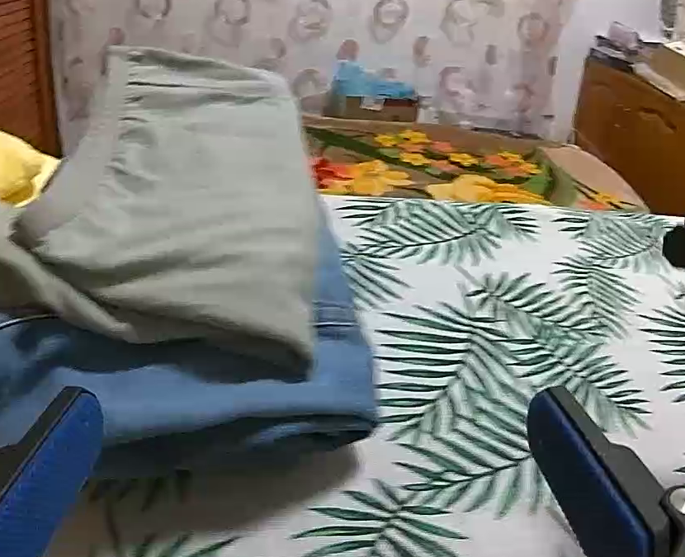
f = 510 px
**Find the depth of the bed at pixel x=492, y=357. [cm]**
~31.1 centimeters

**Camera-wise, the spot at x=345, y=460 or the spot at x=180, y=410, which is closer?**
the spot at x=180, y=410

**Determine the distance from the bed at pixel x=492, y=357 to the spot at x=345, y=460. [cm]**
~12.3 centimeters

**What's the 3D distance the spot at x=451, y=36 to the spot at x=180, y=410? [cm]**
~221.1 centimeters

